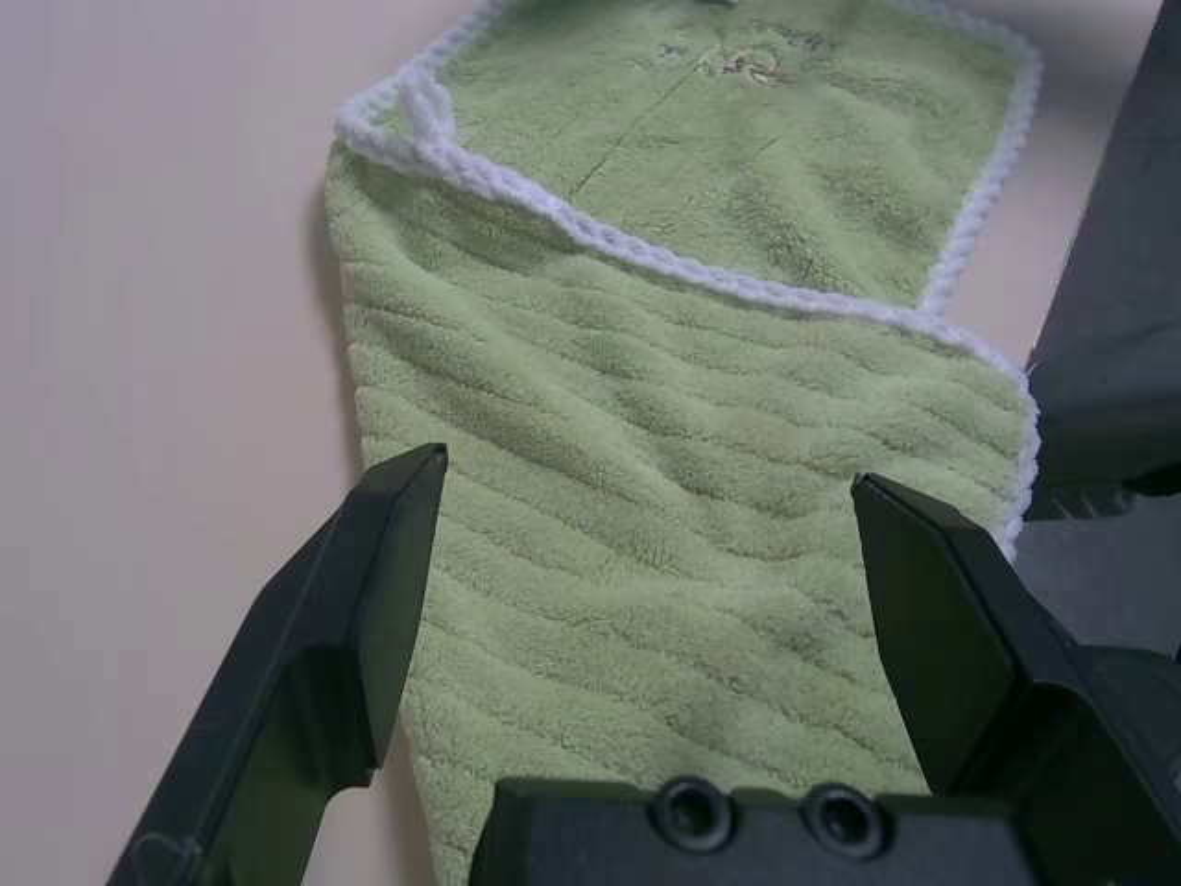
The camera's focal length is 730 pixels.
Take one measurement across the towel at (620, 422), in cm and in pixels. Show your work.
Actual size ~ 19.4 cm
Edges: (366, 460), (1011, 365)
Size in the image = sqrt((1011 - 366)**2 + (460 - 365)**2) = 652 px
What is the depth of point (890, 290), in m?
0.243
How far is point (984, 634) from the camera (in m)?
0.085
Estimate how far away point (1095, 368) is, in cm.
46.5
